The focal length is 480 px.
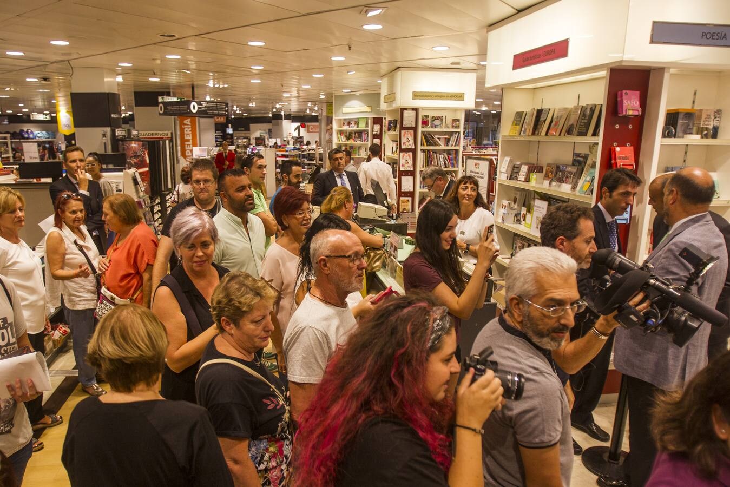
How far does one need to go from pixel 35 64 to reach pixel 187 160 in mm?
6468

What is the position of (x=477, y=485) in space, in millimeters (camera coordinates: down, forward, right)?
(585, 1160, 271)

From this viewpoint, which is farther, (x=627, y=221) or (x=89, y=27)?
(x=89, y=27)

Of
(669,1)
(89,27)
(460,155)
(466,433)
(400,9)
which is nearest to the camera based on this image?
(466,433)

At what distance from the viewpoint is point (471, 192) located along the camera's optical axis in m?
4.43

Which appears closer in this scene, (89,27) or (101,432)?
(101,432)

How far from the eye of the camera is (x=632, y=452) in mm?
2521

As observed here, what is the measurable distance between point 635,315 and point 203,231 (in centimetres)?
195

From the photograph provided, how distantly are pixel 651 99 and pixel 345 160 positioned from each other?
4.08 meters

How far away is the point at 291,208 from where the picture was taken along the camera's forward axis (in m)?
2.97

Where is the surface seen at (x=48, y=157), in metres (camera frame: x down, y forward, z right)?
(-3.76, 20.97, -13.86)

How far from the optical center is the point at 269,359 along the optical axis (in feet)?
13.4

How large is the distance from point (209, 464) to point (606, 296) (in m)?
1.66

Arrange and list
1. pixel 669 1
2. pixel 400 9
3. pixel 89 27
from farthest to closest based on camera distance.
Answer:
pixel 89 27, pixel 400 9, pixel 669 1

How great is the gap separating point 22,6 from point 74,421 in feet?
16.1

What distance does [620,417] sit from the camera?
2.87 metres

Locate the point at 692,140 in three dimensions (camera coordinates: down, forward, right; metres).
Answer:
(-0.80, 3.73, 2.55)

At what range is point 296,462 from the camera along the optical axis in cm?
122

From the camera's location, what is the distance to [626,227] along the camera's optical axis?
153 inches

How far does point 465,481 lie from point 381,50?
6.87 meters

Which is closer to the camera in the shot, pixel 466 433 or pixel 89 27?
pixel 466 433

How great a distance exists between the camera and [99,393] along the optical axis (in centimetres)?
382

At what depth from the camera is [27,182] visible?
24.5 feet
